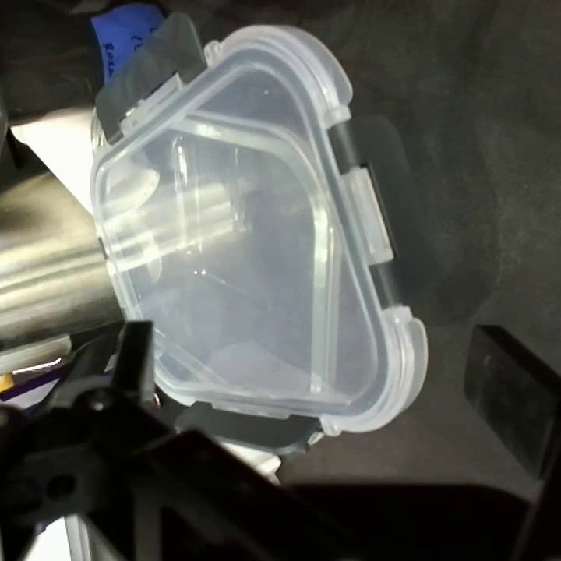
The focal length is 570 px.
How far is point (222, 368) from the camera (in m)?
0.285
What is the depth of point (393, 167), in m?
0.187
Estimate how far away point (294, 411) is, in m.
0.236
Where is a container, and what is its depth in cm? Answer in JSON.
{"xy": [241, 227], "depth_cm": 24.5}
